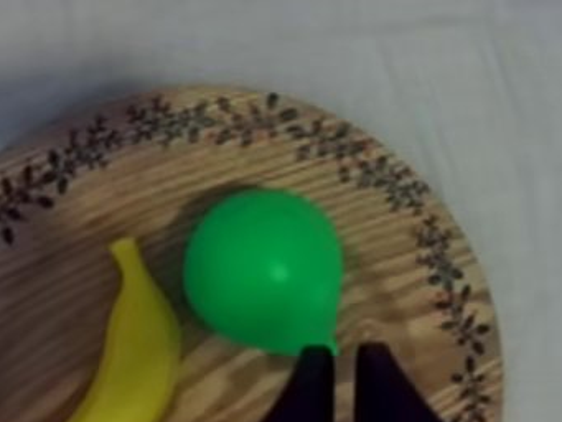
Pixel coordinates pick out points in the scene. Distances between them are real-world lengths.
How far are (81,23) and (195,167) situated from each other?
0.097m

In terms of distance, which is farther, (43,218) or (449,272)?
(449,272)

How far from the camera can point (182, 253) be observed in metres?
0.309

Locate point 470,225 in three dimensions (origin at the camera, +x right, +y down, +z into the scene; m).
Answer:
(0.107, 0.007, 0.353)

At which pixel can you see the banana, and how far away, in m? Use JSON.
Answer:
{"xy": [89, 404], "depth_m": 0.274}

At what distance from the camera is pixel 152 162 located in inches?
11.84

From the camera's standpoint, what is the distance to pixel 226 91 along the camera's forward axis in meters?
0.305

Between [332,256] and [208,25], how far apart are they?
14.0cm

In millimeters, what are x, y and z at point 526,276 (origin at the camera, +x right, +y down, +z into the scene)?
(146, 38, 361)

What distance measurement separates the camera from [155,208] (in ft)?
0.998

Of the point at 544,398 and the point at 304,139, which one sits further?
the point at 544,398

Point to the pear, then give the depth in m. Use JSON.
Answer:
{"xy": [264, 269], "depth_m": 0.266}

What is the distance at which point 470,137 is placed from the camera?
1.165 ft

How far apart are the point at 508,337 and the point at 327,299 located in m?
0.145

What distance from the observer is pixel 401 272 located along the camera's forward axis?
0.328 metres

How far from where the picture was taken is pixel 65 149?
0.950 feet

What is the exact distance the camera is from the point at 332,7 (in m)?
0.340

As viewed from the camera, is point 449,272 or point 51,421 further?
point 449,272

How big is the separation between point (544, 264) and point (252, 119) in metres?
0.197
